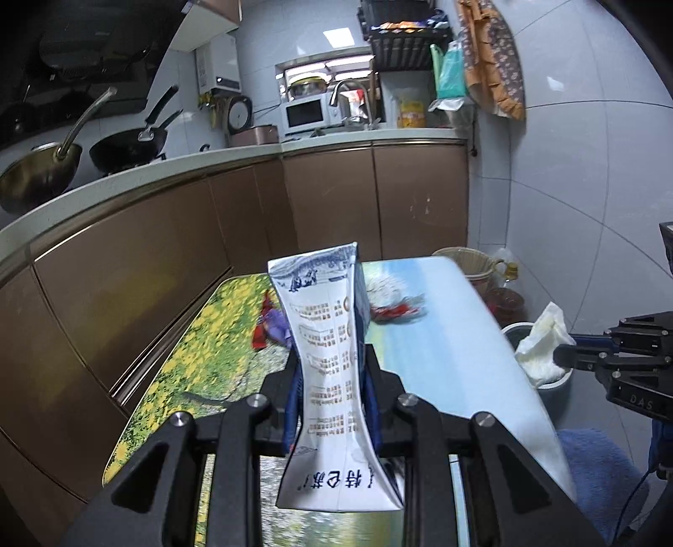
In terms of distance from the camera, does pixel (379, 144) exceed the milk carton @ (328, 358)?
Yep.
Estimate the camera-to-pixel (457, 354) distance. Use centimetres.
32.7
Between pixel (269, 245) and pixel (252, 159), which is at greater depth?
pixel (269, 245)
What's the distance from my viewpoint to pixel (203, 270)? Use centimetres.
67.5
